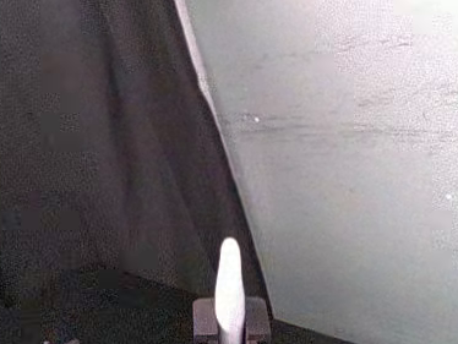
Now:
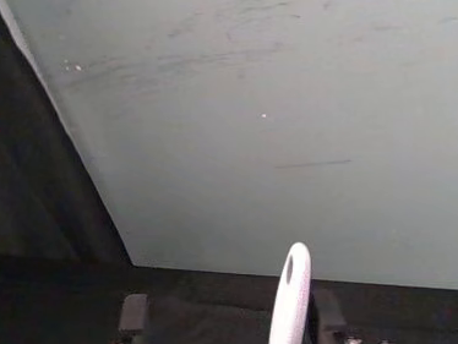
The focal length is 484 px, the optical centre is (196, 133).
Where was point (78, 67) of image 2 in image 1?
[257, 119]
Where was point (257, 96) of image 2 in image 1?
[445, 177]
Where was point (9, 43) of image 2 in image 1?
[195, 87]
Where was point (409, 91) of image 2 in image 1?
out of view
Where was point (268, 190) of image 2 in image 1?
[437, 271]
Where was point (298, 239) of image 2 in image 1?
out of view
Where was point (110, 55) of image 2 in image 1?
[292, 113]
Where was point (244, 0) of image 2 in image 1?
[449, 83]
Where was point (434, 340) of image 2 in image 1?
out of view
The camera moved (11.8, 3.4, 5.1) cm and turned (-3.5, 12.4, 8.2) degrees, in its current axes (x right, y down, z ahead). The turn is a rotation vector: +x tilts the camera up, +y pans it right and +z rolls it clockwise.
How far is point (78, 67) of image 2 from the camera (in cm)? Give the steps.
Match in image 1: (257, 119)
Lens distortion: small
With the camera's turn undone = (257, 119) rotated by (3.5, -12.4, -8.2) degrees = (147, 88)
Parallax in x = 147 - 78 = 69 px
Pixels from centre = 147 - 196 = -49 px
Depth = (focal length * move right - pixels from centre * move ahead) / parallax = (484 * 11.8 - (-49) * 5.1) / 69 = (5711.2 - (-249.9)) / 69 = 5961.1 / 69 = 86.4 cm
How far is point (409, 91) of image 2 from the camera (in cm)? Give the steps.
Match in image 1: out of view, so can't triangulate
Estimated depth ~ 61.8 cm
